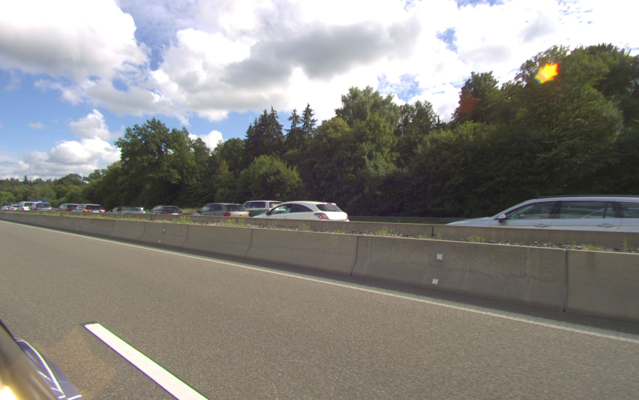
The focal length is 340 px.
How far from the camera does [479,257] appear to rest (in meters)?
5.40

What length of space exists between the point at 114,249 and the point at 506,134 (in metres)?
32.6

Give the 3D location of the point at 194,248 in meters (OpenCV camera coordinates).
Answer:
(-3.98, 1.50, 10.85)

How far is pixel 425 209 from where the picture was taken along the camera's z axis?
35.4 metres

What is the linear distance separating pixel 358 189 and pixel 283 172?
1477cm

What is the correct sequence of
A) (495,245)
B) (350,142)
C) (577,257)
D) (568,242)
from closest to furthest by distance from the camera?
(577,257) → (495,245) → (568,242) → (350,142)

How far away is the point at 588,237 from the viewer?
551cm

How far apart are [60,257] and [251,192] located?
57076mm

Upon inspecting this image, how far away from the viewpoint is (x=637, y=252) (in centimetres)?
427

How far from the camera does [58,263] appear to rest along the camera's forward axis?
28.9 feet

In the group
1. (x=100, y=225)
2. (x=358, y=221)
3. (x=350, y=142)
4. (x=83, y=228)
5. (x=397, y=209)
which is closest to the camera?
(x=358, y=221)

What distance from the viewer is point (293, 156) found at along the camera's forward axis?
7090cm

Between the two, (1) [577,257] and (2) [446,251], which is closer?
(1) [577,257]

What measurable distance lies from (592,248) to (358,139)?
38.1 meters

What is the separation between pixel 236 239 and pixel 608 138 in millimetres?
32138

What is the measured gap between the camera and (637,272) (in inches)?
168

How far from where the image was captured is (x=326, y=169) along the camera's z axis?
1716 inches

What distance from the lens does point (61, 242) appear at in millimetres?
14162

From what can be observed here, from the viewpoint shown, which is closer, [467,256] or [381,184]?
[467,256]

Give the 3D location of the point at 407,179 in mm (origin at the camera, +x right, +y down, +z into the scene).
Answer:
(9553, -2186, 36772)

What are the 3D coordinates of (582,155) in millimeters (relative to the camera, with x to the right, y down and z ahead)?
(20150, -3325, 26199)

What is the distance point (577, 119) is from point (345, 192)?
78.8 feet

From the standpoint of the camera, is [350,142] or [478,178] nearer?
[478,178]
